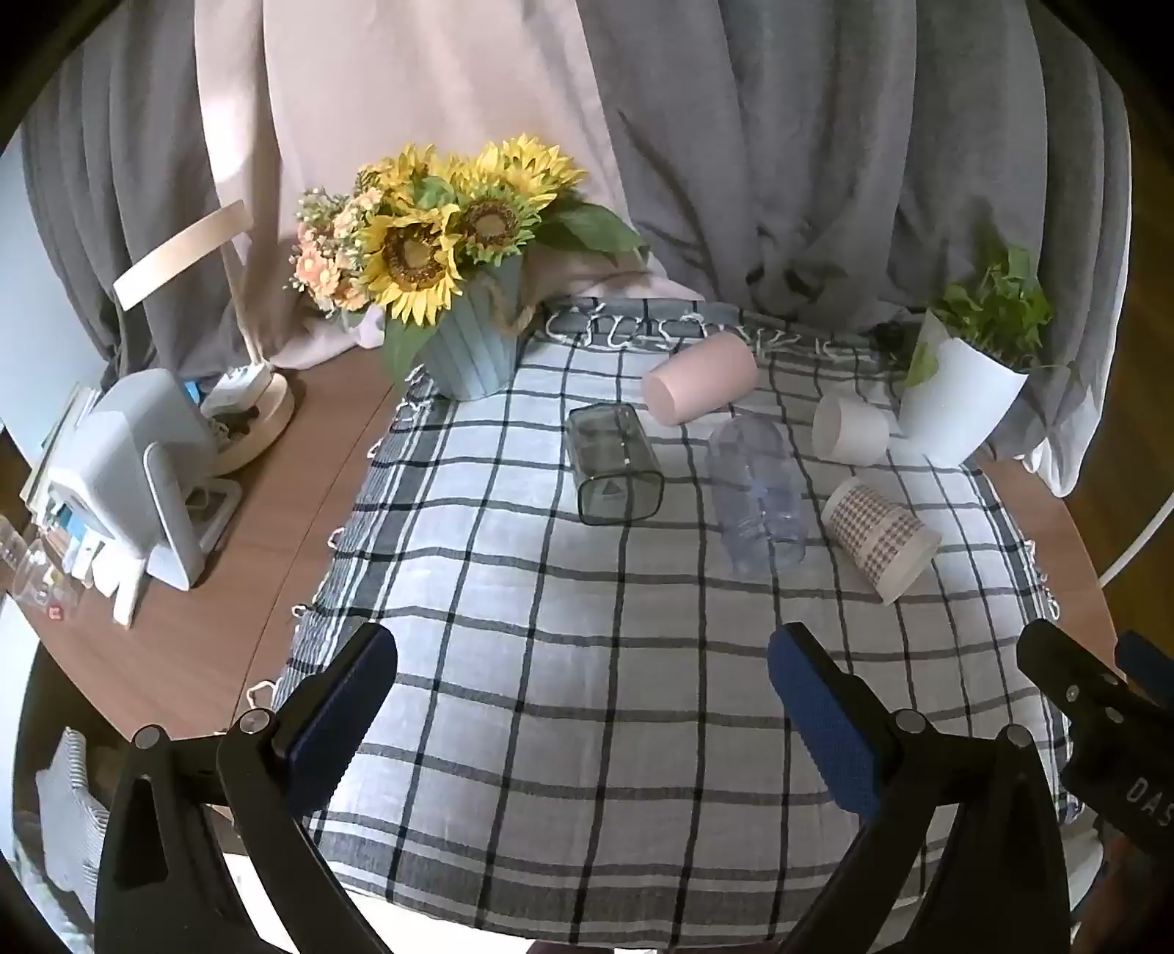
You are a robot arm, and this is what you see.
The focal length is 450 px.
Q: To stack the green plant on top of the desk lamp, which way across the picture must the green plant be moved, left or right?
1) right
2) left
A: 2
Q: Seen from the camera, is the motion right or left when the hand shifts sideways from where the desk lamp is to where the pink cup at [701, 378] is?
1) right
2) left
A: 1
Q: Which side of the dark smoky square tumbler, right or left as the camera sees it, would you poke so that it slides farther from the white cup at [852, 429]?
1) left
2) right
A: 2
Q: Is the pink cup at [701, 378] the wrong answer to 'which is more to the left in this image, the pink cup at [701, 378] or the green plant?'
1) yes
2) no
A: 2
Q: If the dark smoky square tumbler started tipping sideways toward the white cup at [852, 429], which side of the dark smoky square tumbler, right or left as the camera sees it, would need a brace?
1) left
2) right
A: 2
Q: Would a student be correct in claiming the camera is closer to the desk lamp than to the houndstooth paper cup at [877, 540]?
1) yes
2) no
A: 2
